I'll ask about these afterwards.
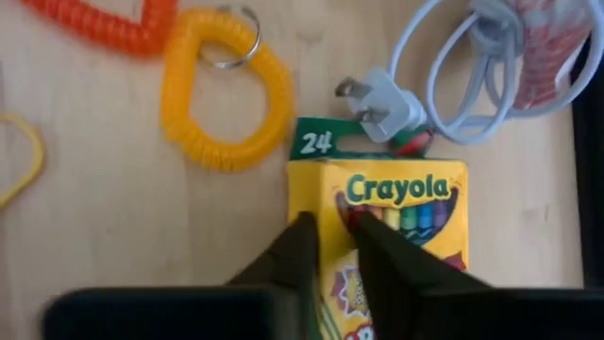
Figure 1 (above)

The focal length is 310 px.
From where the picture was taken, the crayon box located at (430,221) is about 11 centimeters away.
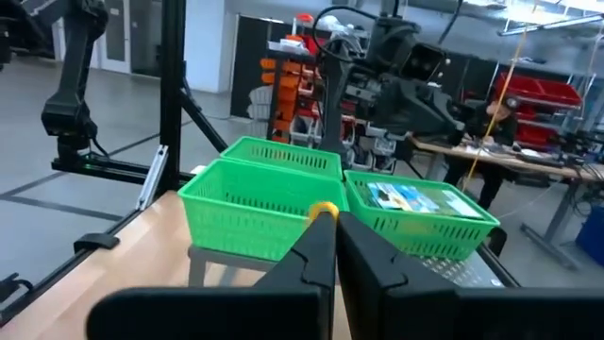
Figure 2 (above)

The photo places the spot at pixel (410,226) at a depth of 31 centimeters.
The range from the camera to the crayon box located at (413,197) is 35 centimeters.
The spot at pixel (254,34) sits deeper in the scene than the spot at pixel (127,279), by 335 centimeters.
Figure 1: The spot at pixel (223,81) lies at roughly 10 centimeters from the camera.
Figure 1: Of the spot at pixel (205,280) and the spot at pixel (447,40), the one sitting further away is the spot at pixel (447,40).
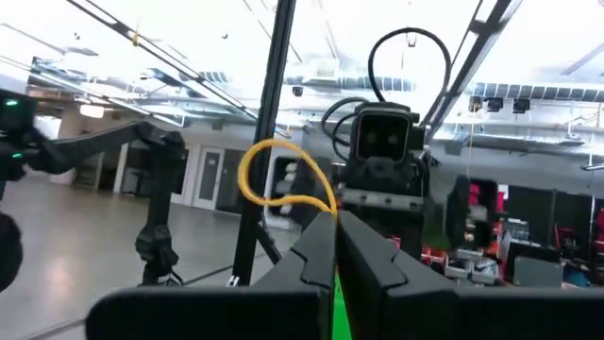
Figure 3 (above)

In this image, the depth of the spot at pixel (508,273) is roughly 186 centimeters.
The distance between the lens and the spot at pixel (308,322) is 3 centimeters.
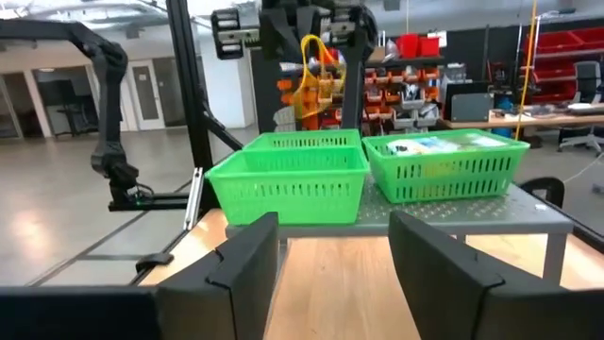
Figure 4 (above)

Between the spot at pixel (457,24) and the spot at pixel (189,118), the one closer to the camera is the spot at pixel (189,118).
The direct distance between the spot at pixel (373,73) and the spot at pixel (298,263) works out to 191 centimeters.
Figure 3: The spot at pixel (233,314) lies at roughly 3 centimeters from the camera.
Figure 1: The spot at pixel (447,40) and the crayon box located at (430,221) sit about 8 centimeters from each other.
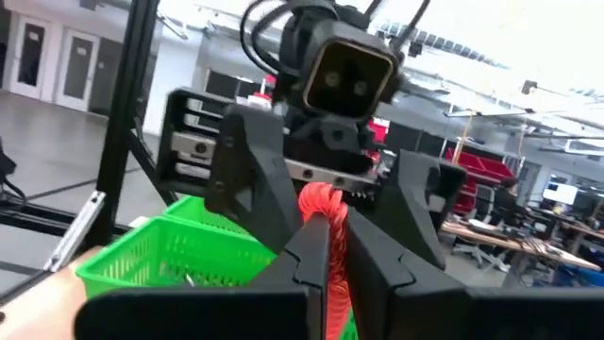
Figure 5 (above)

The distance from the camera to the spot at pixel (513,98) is 429 centimeters.
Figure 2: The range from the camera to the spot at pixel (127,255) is 48 centimeters.
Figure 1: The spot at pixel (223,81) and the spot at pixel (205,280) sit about 6 centimeters from each other.
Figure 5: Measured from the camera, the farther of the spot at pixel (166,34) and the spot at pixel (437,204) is the spot at pixel (166,34).
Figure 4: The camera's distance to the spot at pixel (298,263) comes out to 51 centimeters.
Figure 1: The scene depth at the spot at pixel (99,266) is 8 centimeters.
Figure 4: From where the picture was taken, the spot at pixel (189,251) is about 57 centimeters away.
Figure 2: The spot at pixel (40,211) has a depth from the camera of 191 centimeters.
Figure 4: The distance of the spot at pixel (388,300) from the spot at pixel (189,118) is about 56 centimeters.
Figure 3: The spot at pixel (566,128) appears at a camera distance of 392 centimeters.
